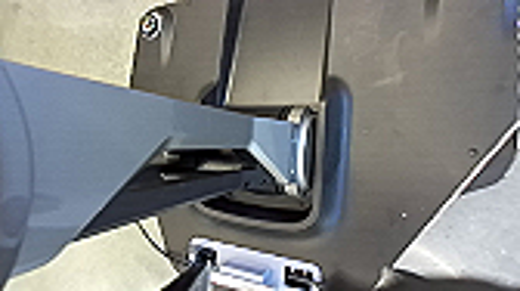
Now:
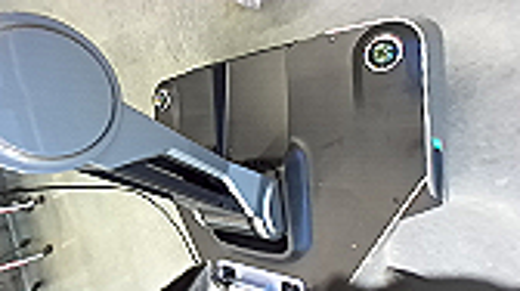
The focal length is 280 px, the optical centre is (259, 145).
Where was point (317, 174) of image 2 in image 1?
[363, 119]
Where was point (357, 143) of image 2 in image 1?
[424, 81]
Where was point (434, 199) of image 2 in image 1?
[510, 163]
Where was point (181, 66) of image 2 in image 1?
hidden
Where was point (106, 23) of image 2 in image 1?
out of view
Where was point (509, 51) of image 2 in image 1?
out of view
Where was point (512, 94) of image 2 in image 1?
out of view
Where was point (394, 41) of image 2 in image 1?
out of view
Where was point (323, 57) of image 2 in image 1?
out of view
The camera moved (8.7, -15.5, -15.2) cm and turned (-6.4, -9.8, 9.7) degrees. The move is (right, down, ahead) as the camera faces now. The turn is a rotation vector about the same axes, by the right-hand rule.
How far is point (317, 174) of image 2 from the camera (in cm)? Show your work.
In image 1: (363, 119)
Lens distortion: small
With the camera's turn undone = (363, 119) rotated by (6.4, 9.8, -9.7) degrees = (415, 60)
Parallax in y = 60 - 174 = -114 px
Pixels from centre = 60 - 145 = -85 px
Depth = (focal length × move down - pixels from centre × move ahead) / parallax = (280 × (-15.5) - (-85) × (-15.2)) / (-114) = (-4340 - 1292) / (-114) = -5632 / (-114) = 49.4 cm
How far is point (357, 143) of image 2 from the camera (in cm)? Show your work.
In image 1: (424, 81)
Lens distortion: small
With the camera's turn undone = (424, 81) rotated by (6.4, 9.8, -9.7) degrees = (486, 0)
Parallax in y = 0 - 143 = -143 px
Pixels from centre = 0 - 145 = -145 px
Depth = (focal length × move down - pixels from centre × move ahead) / parallax = (280 × (-15.5) - (-145) × (-15.2)) / (-143) = (-4340 - 2204) / (-143) = -6544 / (-143) = 45.8 cm
